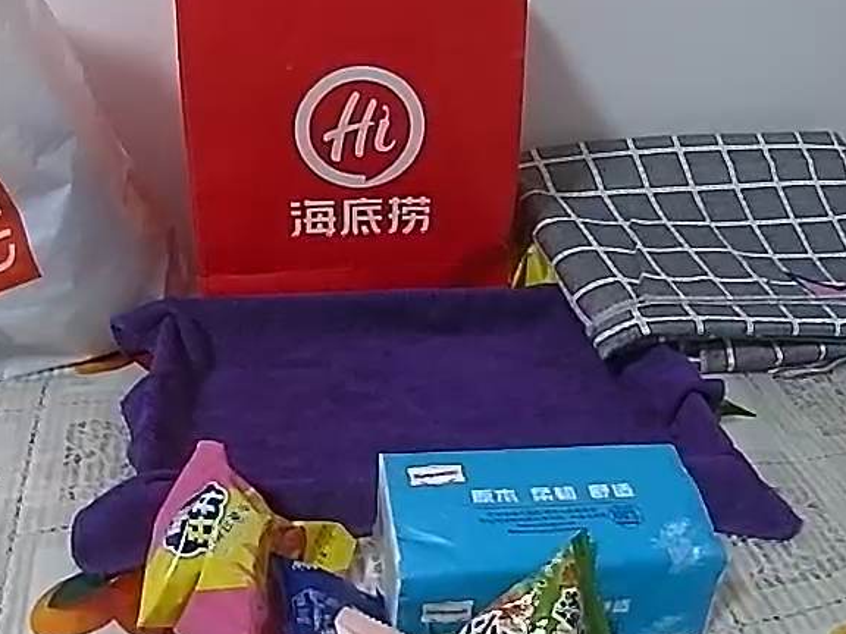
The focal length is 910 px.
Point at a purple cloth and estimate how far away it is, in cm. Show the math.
Pixel: (385, 396)
Opposite edges: (127, 437), (717, 406)
Span in the image = √((717 − 127)² + (437 − 406)²) = 591 px
Actual span ≈ 34.6 cm
Depth = focal length × actual span / span in the image = 910 × 34.6 / 591 = 53.3 cm
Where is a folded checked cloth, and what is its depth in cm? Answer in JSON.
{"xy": [723, 250], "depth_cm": 65.5}
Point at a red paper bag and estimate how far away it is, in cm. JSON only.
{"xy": [356, 118], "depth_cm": 56.1}
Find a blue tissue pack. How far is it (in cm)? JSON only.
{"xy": [547, 543], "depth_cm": 38.3}
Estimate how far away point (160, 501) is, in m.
0.442
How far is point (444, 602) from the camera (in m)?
0.381
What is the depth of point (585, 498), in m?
0.406
